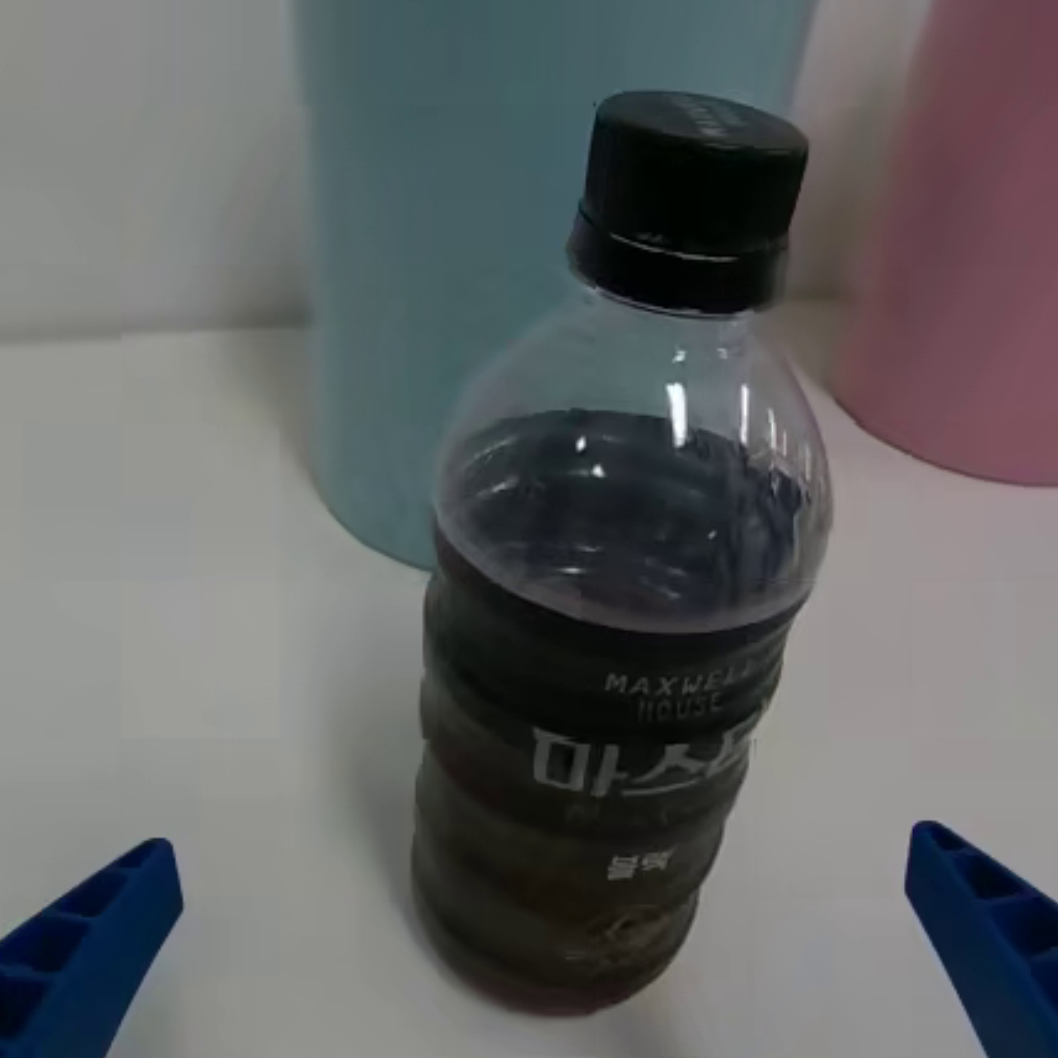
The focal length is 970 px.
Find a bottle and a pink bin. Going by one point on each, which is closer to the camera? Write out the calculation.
Bottle: pixel (624, 545), depth ≈ 14.2 cm
Pink bin: pixel (1002, 287), depth ≈ 39.7 cm
Compare the depths: 14.2 < 39.7
Closer to the camera: bottle
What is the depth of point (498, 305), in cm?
27.6
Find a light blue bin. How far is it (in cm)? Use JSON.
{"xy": [463, 6], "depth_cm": 23.2}
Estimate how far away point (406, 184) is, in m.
0.27
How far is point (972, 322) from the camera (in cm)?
40.9
